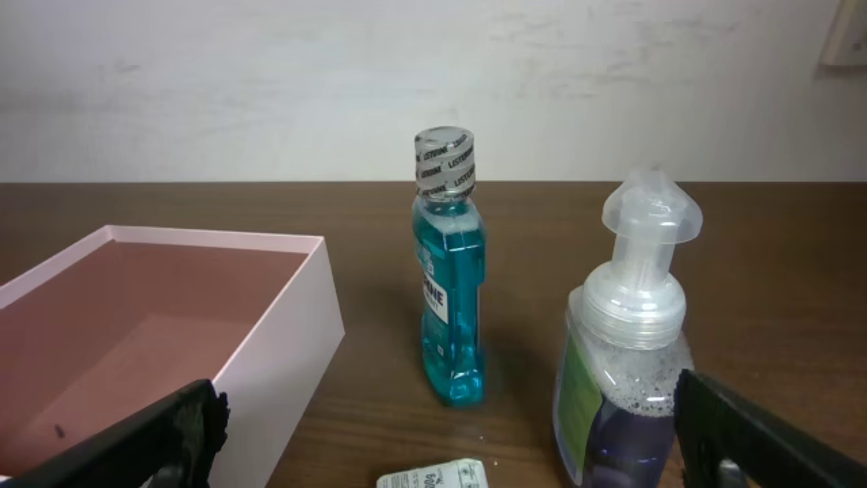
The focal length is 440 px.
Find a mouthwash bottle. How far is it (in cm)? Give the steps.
Position in the image: (447, 221)
Opposite edges: (422, 268), (483, 263)
Span in the image = √((483 - 422)² + (268 - 263)²) = 61 px
True span ≈ 3.5 cm
Depth = focal length · true span / span in the image = 440 · 3.5 / 61 = 25.2 cm
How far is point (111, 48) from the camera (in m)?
0.601
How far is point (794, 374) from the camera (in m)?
0.300
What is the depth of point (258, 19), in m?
0.554
